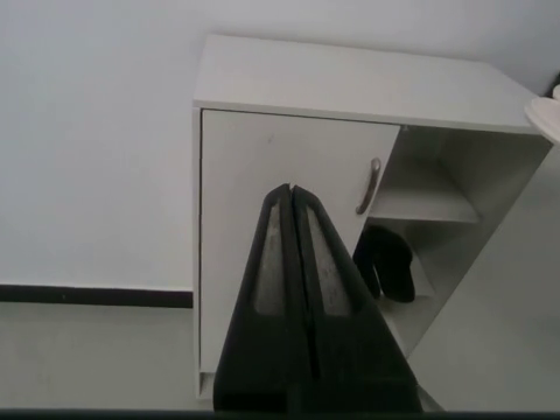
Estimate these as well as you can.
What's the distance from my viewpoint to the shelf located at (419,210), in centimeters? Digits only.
65.0
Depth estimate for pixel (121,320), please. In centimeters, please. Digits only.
98.5
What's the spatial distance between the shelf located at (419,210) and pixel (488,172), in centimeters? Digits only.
13.0
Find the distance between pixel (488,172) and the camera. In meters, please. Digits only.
0.650
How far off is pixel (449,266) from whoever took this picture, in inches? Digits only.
29.0
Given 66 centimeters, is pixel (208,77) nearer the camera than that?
yep
